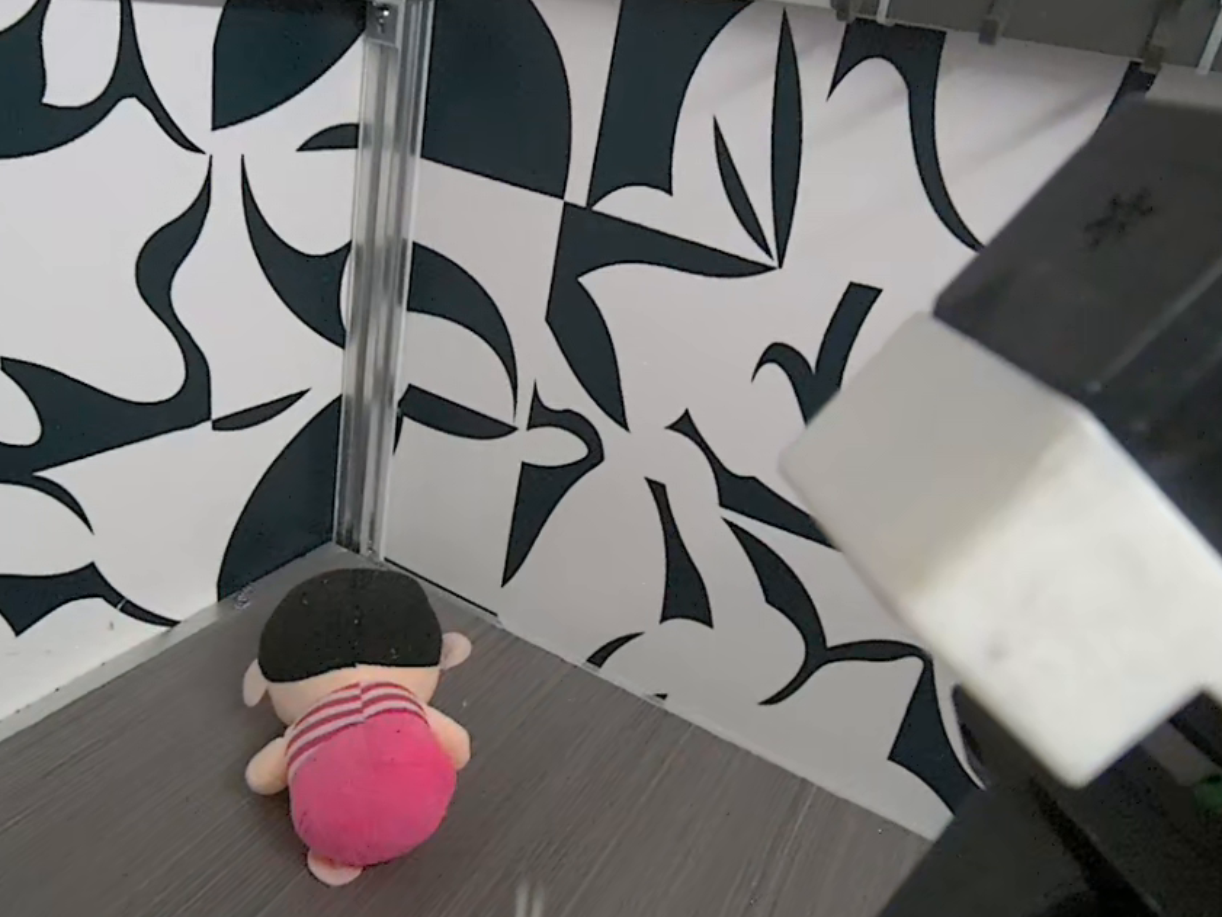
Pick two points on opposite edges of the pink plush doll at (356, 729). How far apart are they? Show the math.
Real size ≈ 17.0 cm
Opposite edges: (356, 568), (356, 875)
Size in the image = 875 - 568 = 307 px
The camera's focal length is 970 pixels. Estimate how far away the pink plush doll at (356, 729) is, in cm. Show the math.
Distance from the camera = focal length · real size / size in the image = 970 · 17.0 / 307 = 53.7 cm
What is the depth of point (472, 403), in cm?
78.9
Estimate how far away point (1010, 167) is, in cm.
54.9
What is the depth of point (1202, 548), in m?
0.074
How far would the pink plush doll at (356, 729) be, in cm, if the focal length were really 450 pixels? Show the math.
Distance from the camera = focal length · real size / size in the image = 450 · 17.0 / 307 = 24.9 cm
